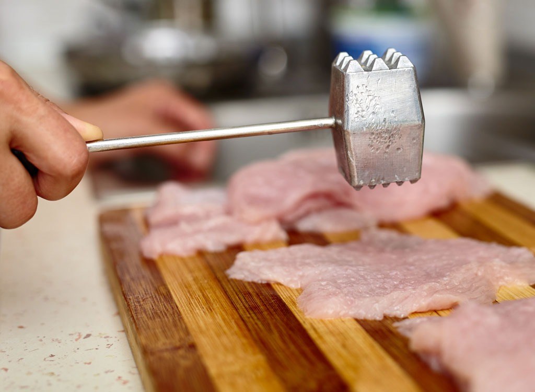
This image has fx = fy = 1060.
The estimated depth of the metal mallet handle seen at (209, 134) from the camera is 50.5 centimeters.
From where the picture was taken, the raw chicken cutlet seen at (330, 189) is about 64.1 centimeters away.
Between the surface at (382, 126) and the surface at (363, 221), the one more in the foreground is the surface at (382, 126).
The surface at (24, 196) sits 49.3 centimeters from the camera.
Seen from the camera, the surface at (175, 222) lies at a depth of 63.2 centimeters.
